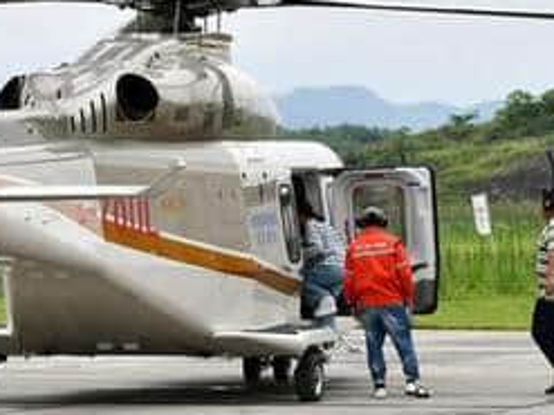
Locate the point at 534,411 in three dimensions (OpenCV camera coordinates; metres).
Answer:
(2.02, 1.60, 22.61)

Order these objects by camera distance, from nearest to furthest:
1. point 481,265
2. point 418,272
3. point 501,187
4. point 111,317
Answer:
1. point 111,317
2. point 418,272
3. point 481,265
4. point 501,187

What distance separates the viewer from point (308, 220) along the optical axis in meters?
26.8

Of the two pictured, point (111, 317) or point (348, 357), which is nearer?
point (111, 317)

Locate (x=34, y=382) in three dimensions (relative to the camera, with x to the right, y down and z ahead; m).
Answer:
(-2.33, 1.68, 27.65)

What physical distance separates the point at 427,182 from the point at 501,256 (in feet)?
66.1

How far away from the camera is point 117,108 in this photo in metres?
24.3

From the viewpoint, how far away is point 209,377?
28.2 metres

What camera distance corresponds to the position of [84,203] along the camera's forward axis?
76.7 ft

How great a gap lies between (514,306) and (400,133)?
3098cm

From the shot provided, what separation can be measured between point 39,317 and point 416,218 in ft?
17.5

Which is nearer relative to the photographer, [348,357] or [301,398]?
[301,398]

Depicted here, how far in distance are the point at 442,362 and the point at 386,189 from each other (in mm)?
2327

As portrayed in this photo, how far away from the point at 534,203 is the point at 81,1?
41918 millimetres

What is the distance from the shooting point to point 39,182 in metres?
23.3

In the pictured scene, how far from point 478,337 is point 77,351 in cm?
1120

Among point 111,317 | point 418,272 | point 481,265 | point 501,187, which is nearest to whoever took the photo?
point 111,317

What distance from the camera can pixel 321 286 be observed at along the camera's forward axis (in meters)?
26.5

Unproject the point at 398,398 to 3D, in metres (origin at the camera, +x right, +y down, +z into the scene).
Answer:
(1.04, 1.63, 24.68)

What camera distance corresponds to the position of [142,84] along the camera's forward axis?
963 inches

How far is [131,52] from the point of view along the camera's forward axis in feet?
81.6

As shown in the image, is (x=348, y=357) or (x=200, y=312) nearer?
(x=200, y=312)

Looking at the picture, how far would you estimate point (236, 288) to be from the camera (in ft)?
82.1
